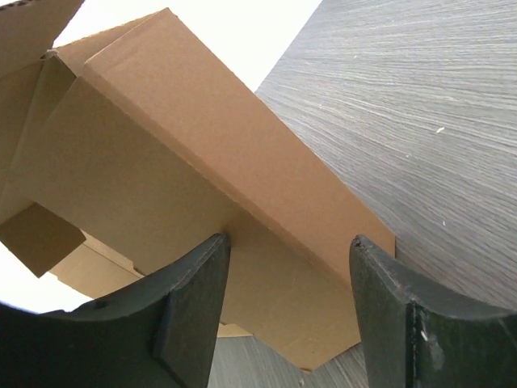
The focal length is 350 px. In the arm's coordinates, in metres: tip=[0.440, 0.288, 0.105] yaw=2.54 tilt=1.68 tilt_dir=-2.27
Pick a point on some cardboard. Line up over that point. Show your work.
Cardboard: pixel (137, 145)
Where the gripper would land: (286, 240)
Gap right in the image ≈ -0.009 m
Gap up in the image ≈ 0.006 m
Image right, in the arm's axes = (cos(yaw), sin(yaw)) = (cos(2.54), sin(2.54)) = (-0.824, 0.566)
Image up, in the arm's axes = (-sin(yaw), cos(yaw)) = (-0.566, -0.824)
Move = gap right * image right + gap up * image up = -0.009 * (-0.824, 0.566) + 0.006 * (-0.566, -0.824) = (0.004, -0.010) m
New position = tip + move = (0.440, 0.288) + (0.004, -0.010) = (0.444, 0.278) m
Length of the move = sqrt(0.004^2 + (-0.010)^2) = 0.011 m
Lined up already (within 0.02 m)? 0.011 < 0.02, so yes
